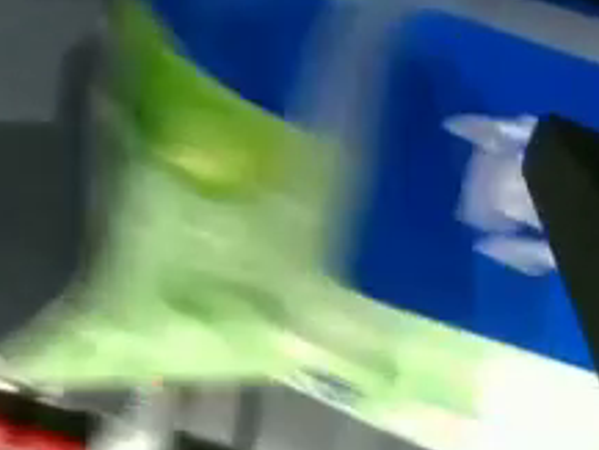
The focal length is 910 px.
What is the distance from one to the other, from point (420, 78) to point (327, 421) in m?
0.091

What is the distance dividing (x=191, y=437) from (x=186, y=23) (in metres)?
0.101

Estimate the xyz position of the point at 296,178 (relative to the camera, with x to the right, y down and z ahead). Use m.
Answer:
(-0.001, -0.009, 0.180)

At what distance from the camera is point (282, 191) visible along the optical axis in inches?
7.07

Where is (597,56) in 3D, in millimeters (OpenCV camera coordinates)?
(59, -35, 199)

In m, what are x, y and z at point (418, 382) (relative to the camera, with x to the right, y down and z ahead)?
(0.021, 0.030, 0.182)

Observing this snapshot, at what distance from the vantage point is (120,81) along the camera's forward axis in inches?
7.69

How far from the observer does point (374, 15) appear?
188mm

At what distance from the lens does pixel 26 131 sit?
0.698 ft

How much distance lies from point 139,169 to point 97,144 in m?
0.036

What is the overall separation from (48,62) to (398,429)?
0.384 ft

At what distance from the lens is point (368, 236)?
179 mm

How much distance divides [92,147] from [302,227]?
67 millimetres

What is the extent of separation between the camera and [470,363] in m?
0.183

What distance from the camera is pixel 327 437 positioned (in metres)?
0.230

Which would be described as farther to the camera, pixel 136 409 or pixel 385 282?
pixel 136 409

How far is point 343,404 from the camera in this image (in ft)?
0.607

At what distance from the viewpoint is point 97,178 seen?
21.7cm

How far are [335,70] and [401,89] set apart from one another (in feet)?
0.044
